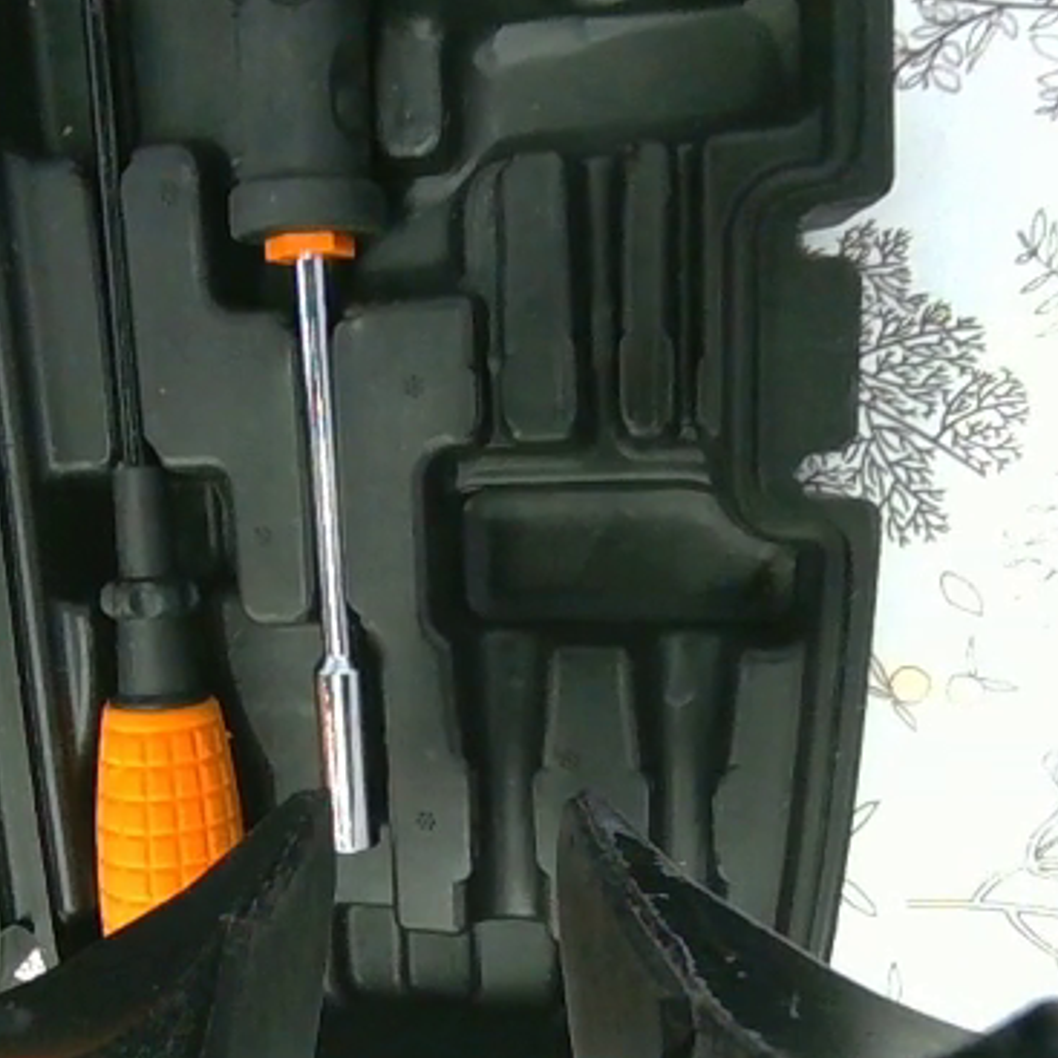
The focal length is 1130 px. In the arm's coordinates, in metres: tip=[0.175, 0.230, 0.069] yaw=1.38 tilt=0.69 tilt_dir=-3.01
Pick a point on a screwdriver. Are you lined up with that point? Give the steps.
Screwdriver: at (307, 194)
Where the gripper would land if lowered vertically: (512, 731)
Gap right in the picture ≈ -0.031 m
Gap up in the picture ≈ 0.085 m
Picture right, in the arm's axes = (cos(yaw), sin(yaw)) = (cos(1.38), sin(1.38)) = (0.190, 0.982)
Picture up, in the arm's axes = (-sin(yaw), cos(yaw)) = (-0.982, 0.190)
Move = gap right × picture right + gap up × picture up = -0.031 × (0.190, 0.982) + 0.085 × (-0.982, 0.190) = (-0.089, -0.014) m
Goal = tip + move = (0.175, 0.230) + (-0.089, -0.014) = (0.086, 0.216) m
Distance to move = √((-0.089)² + (-0.014)²) = 0.090 m
Lined up (within 0.02 m)? 0.090 ≥ 0.02, so no
